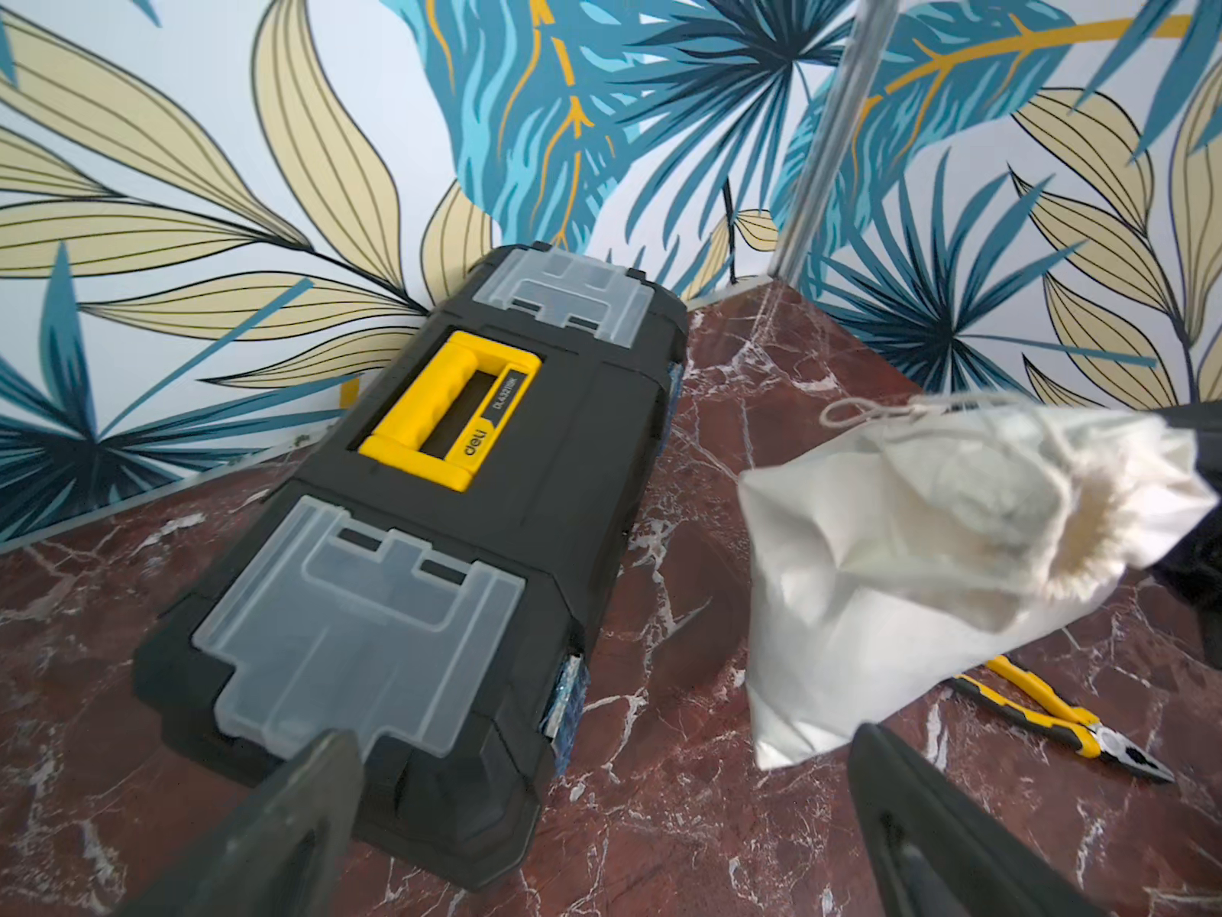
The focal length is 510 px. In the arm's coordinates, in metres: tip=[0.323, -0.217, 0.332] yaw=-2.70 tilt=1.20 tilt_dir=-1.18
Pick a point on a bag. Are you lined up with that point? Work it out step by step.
Bag: pixel (902, 571)
Going straight down, the gripper lands at: (541, 891)
Offset right in the picture ~ 0.119 m
Offset up in the picture ~ 0.072 m
Picture right, in the arm's axes = (cos(yaw), sin(yaw)) = (cos(-2.70), sin(-2.70)) = (-0.904, -0.427)
Picture up, in the arm's axes = (-sin(yaw), cos(yaw)) = (0.427, -0.904)
Move = offset right * picture right + offset up * picture up = 0.119 * (-0.904, -0.427) + 0.072 * (0.427, -0.904) = (-0.077, -0.116) m
Target = tip + move = (0.323, -0.217) + (-0.077, -0.116) = (0.246, -0.333) m
Length of the move = sqrt((-0.077)**2 + (-0.116)**2) = 0.139 m
Lined up (within 0.02 m)? 0.139 >= 0.02, so no
